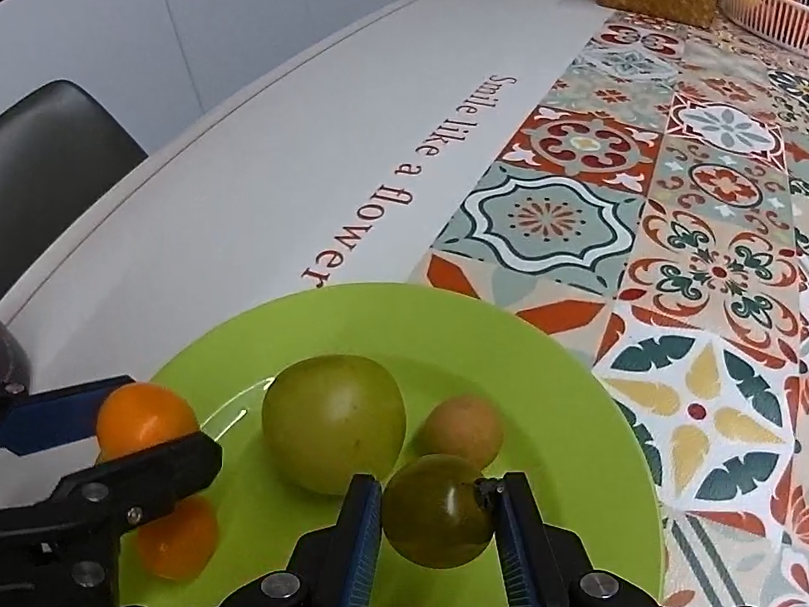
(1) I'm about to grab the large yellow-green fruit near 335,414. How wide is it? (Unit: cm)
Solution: 4.8 cm
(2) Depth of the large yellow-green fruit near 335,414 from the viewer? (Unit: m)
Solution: 0.157 m
